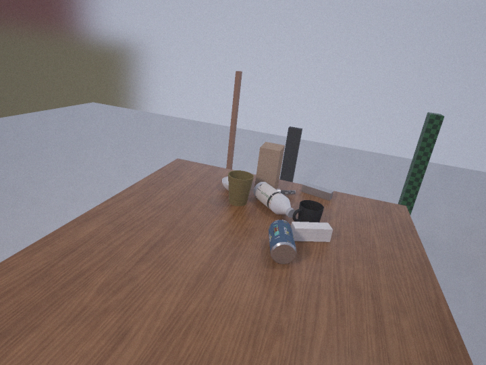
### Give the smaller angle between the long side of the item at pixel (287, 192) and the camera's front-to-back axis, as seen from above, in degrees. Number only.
75

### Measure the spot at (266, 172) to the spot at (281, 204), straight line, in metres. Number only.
0.198

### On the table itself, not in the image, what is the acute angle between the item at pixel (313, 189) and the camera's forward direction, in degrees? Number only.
60

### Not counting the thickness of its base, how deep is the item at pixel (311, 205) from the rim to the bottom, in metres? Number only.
0.059

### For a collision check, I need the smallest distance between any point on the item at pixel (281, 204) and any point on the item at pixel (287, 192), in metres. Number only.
0.040

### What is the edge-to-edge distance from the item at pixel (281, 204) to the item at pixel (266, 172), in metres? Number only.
0.034

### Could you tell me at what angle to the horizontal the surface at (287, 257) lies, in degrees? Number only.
90

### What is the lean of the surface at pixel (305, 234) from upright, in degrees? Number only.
0

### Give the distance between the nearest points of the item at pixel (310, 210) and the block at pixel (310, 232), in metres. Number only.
0.036

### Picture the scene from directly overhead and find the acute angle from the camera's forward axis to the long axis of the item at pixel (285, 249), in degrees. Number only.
1

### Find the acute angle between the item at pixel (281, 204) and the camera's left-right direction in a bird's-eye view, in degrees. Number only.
61

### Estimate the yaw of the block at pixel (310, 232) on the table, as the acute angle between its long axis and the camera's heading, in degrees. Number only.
80

